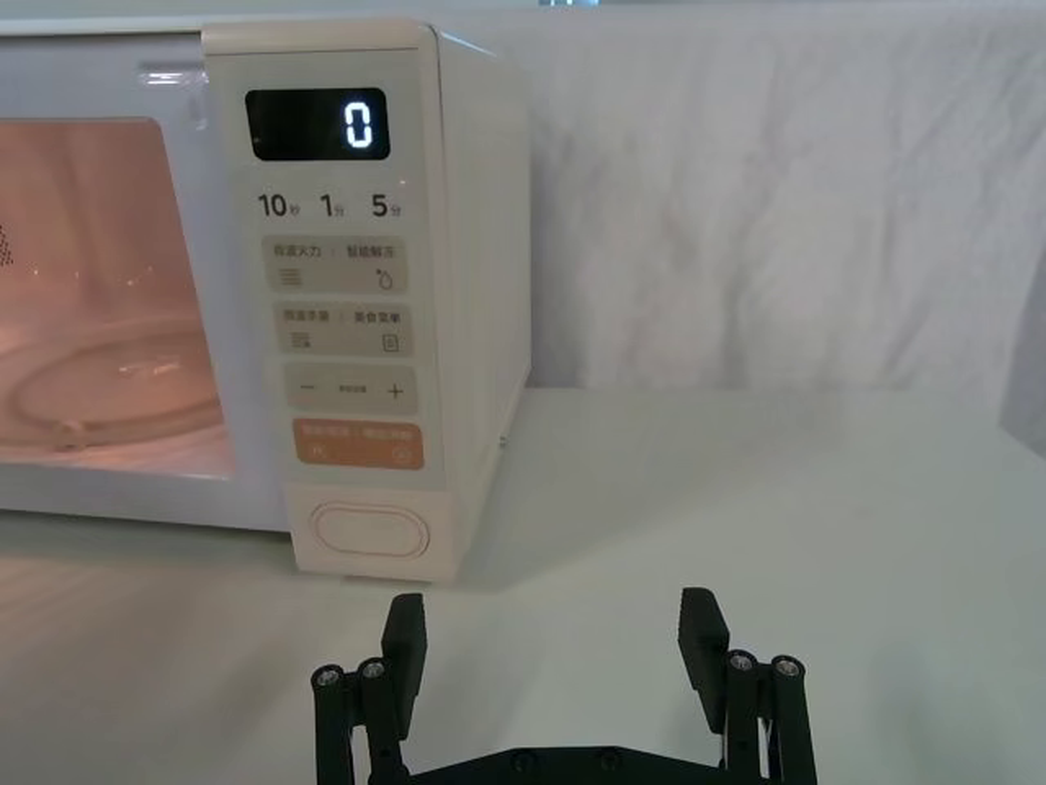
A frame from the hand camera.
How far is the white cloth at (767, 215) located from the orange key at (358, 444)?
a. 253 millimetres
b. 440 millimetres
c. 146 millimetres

b

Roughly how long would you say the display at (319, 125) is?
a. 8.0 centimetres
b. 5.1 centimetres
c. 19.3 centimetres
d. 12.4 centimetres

b

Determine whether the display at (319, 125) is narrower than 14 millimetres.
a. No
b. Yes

a

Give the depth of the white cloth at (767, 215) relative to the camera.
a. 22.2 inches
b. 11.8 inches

a

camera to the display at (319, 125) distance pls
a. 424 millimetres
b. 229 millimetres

b

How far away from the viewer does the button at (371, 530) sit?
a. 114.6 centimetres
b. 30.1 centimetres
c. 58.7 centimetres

b

